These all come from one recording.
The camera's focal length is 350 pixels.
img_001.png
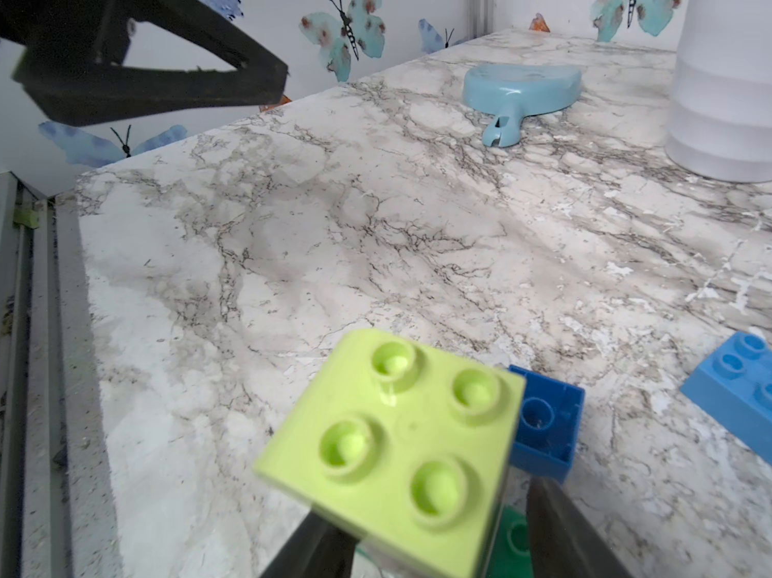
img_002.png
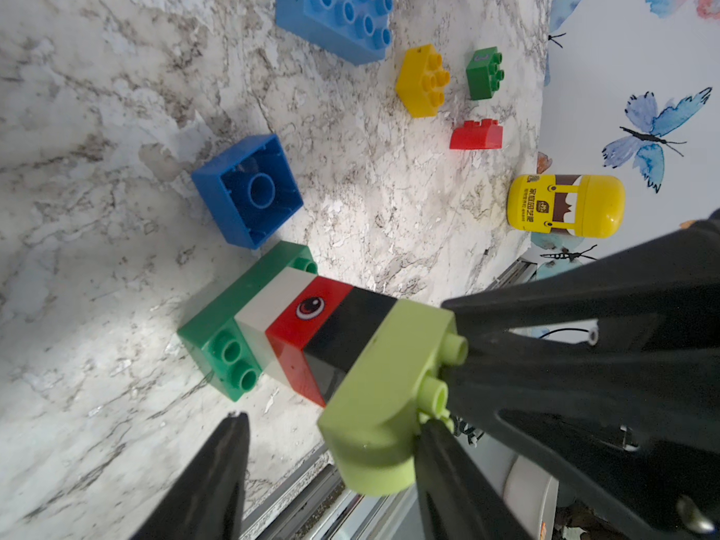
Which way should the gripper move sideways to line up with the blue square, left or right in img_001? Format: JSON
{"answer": "right"}
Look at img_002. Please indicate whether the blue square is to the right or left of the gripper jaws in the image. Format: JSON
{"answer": "left"}
